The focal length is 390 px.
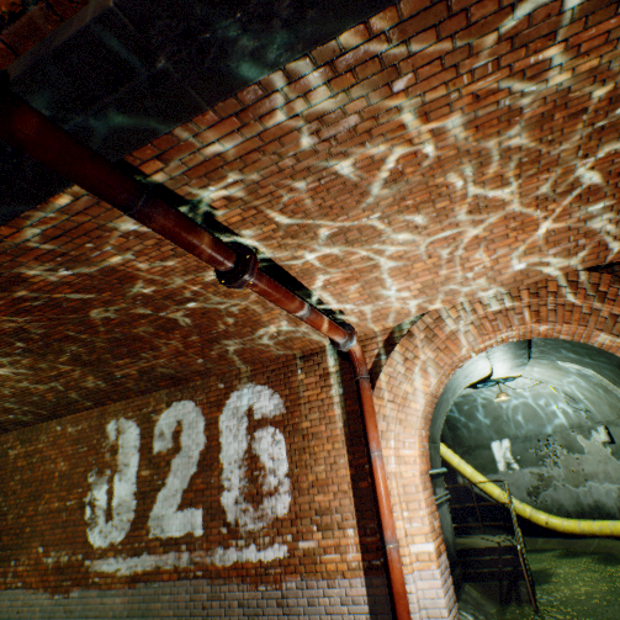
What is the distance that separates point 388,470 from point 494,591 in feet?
16.2

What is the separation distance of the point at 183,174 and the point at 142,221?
1.57ft

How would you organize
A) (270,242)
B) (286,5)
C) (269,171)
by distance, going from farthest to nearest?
(270,242), (269,171), (286,5)

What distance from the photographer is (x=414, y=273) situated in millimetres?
4811

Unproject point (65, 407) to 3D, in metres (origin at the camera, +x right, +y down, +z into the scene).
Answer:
(-4.90, 1.95, 8.21)

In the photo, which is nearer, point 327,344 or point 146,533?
point 327,344

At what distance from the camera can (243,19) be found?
65.5 inches

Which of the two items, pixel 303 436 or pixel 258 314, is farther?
pixel 303 436

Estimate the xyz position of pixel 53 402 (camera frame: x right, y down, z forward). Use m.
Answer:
(-5.01, 1.80, 8.00)

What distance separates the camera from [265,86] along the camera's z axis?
2151 millimetres

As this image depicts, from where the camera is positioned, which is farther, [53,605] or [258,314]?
[53,605]

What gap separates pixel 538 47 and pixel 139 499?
799cm

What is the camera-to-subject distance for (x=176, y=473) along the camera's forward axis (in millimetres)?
6800

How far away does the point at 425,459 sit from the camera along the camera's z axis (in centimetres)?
550

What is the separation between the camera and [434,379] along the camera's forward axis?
5.34 m

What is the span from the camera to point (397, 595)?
14.6 ft

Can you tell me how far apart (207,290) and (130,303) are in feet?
3.23

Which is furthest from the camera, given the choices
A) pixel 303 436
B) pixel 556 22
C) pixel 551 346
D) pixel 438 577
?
pixel 551 346

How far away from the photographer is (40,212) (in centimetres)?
289

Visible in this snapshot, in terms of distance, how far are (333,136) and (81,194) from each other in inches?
69.9

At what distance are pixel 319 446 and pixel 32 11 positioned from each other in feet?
17.6

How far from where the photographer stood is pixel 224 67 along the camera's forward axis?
1848mm

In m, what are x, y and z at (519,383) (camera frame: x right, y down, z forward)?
(6.34, 2.22, 11.68)
